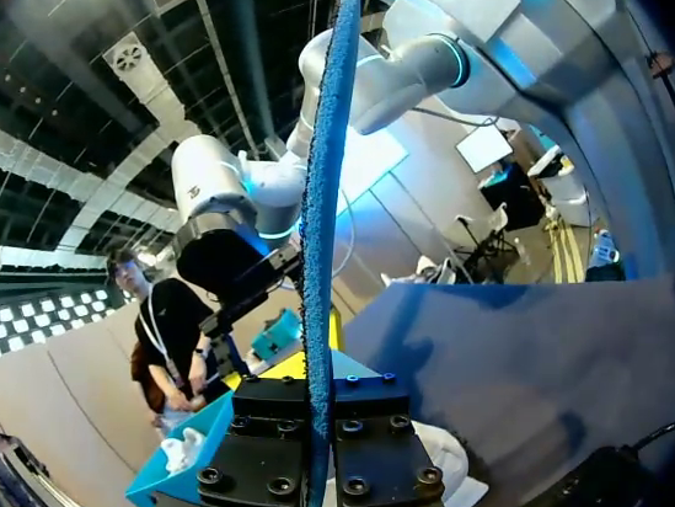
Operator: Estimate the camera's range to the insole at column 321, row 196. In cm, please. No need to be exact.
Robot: about 7 centimetres
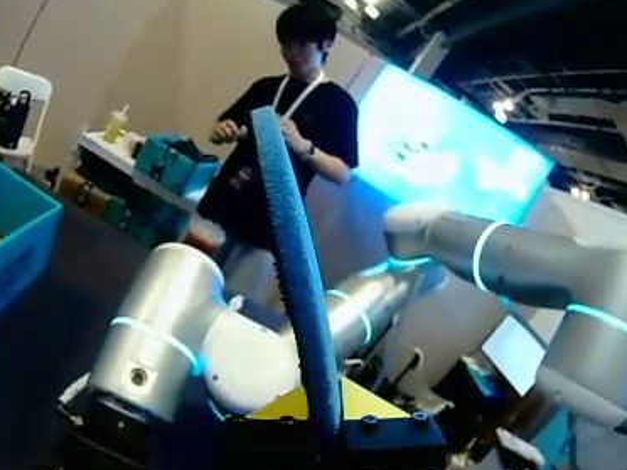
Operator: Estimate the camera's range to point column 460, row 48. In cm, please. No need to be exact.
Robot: about 501 centimetres
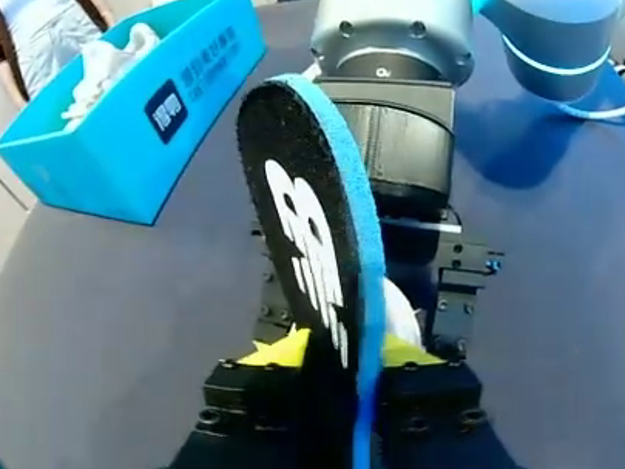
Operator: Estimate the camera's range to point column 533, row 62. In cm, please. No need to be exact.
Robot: about 18 centimetres
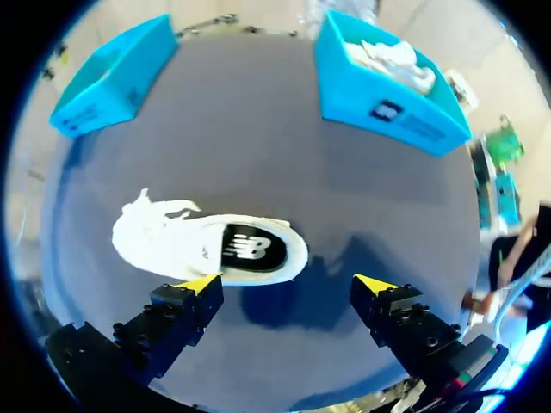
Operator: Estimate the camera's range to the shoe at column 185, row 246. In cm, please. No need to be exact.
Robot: about 17 centimetres
